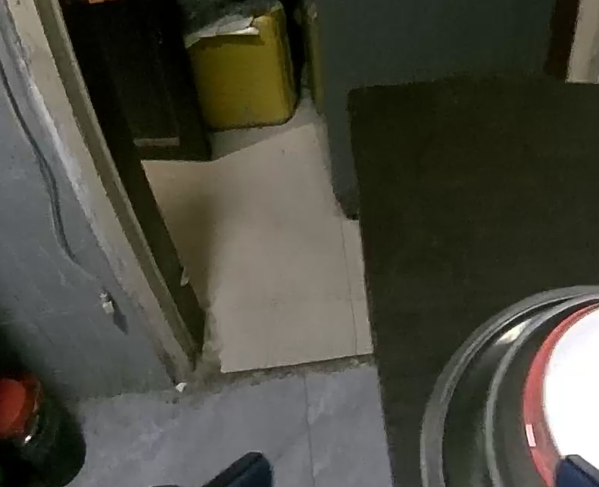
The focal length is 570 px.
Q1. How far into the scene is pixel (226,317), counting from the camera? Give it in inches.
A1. 48.6 in

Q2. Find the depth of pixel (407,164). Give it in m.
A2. 0.357 m

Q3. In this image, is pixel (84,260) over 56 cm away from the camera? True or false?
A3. true

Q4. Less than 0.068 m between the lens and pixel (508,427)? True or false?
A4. false

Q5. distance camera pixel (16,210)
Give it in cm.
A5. 78.8 cm

